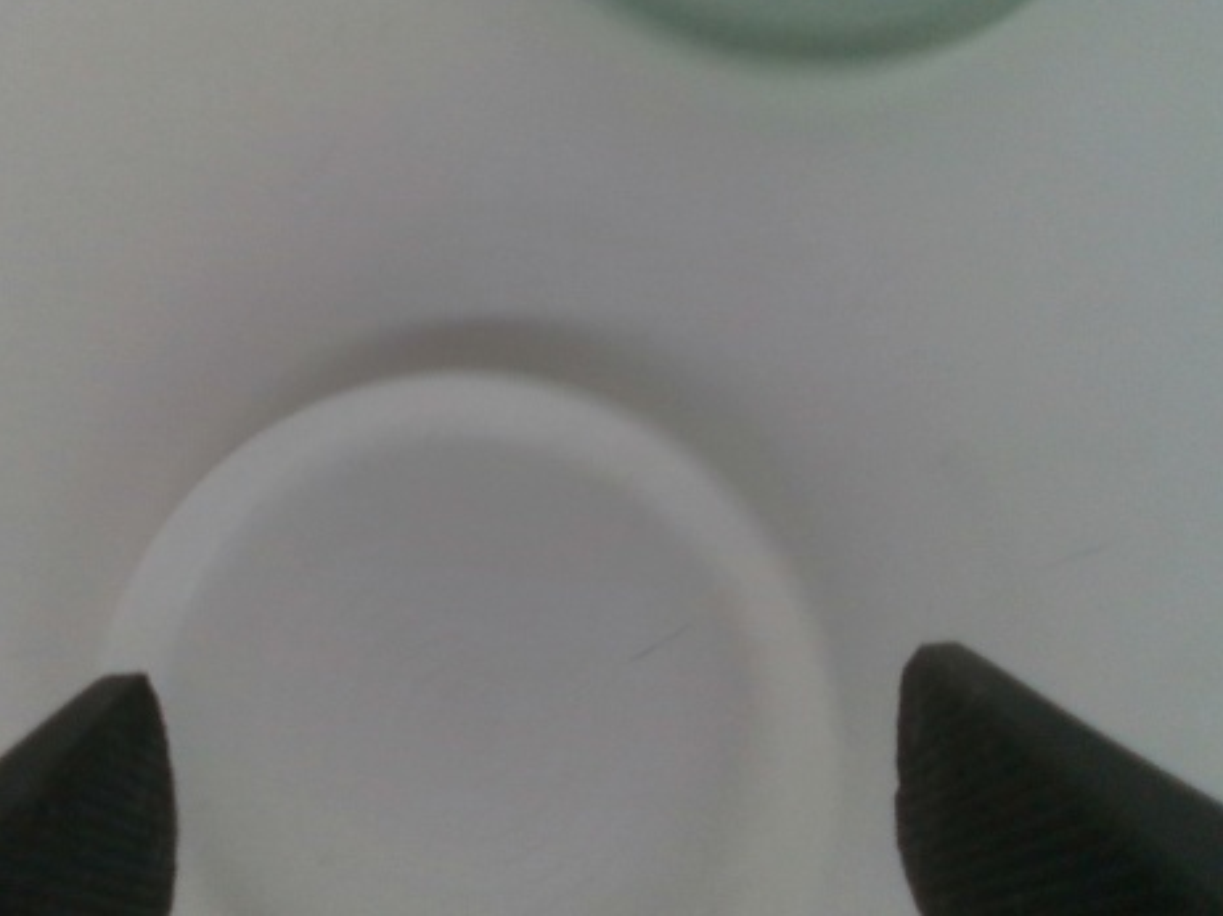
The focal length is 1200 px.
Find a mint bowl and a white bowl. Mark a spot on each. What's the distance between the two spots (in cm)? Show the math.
Mint bowl: pixel (808, 3), depth ≈ 34.4 cm
White bowl: pixel (483, 655), depth ≈ 31.8 cm
Gap across the image ≈ 20.4 cm
Depth gap = 34.4 - 31.8 = 2.6 cm
Total distance = sqrt(gap across the image^2 + depth gap^2) = sqrt(20.4^2 + 2.6^2) = 20.6 cm
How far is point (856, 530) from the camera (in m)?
0.319
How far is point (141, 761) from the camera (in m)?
0.108
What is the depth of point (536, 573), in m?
0.321
